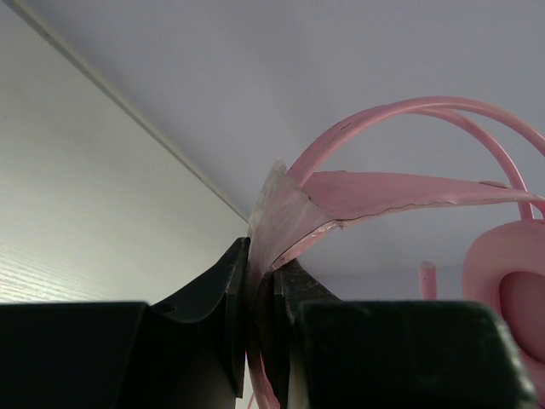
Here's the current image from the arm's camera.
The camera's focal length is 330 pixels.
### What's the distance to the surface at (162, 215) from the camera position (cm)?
approximately 54.5 centimetres

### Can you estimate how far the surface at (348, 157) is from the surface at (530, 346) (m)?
approximately 0.430 metres

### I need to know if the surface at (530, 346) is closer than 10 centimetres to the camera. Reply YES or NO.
NO

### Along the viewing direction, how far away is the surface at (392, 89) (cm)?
approximately 44.5 centimetres

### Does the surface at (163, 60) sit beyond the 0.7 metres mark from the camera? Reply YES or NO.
NO

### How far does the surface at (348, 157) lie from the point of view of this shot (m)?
approximately 0.573 metres

